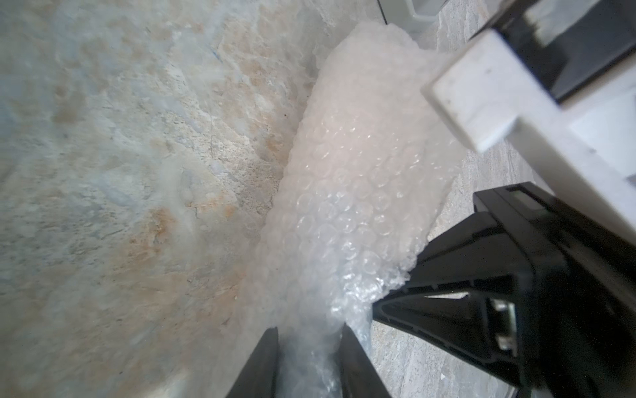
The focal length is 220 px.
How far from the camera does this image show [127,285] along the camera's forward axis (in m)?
0.099

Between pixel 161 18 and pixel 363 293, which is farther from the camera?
pixel 161 18

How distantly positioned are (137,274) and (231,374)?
65mm

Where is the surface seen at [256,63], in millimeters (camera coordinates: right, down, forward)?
(-35, -84, 142)

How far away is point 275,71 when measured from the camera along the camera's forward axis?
5.83 inches

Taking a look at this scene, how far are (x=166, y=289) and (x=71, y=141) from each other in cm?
7.2

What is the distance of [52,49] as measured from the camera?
0.312 ft

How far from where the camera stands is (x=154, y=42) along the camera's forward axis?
114mm

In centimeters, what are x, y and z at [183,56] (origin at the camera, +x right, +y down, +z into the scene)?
(-7.0, -7.5, 12.1)

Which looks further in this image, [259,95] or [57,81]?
[259,95]

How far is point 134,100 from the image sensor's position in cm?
10.7

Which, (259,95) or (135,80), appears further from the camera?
(259,95)

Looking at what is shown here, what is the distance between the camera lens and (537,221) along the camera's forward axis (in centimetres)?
9.1

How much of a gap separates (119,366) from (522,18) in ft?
0.604

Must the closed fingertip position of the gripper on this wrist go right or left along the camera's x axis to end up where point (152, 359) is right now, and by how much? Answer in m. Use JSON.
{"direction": "left", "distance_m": 0.073}

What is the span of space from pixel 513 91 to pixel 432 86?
0.071 ft

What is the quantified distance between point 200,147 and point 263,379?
10.5cm

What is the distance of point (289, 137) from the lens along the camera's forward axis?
14.8 centimetres

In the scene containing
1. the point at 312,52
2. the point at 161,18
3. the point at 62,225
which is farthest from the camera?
the point at 312,52

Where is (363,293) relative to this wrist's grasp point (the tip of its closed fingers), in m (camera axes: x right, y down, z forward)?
(0.022, -0.014, 0.002)

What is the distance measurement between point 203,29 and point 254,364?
15.9cm

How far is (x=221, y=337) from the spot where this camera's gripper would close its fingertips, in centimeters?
5.3

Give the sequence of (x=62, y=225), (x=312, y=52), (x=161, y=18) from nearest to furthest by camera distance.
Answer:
1. (x=62, y=225)
2. (x=161, y=18)
3. (x=312, y=52)

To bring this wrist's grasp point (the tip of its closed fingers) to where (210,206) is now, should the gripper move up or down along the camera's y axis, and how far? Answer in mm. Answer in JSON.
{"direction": "up", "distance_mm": 49}

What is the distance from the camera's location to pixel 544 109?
6.4cm

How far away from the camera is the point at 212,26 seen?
130 mm

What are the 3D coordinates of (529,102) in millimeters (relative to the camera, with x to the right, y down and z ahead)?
(63, -27, 64)
